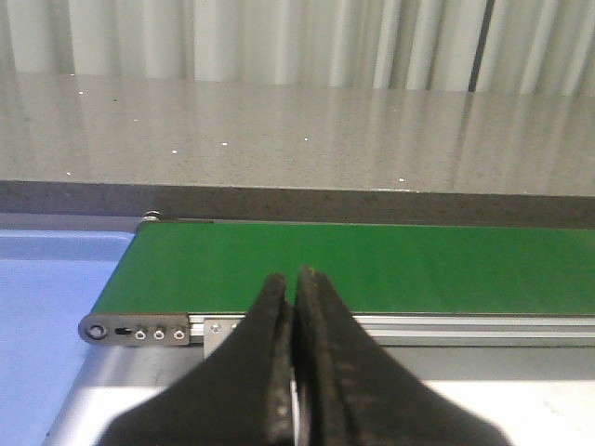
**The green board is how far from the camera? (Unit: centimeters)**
41.0

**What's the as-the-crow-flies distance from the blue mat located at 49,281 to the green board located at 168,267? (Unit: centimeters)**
17.7

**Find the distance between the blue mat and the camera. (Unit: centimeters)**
49.6

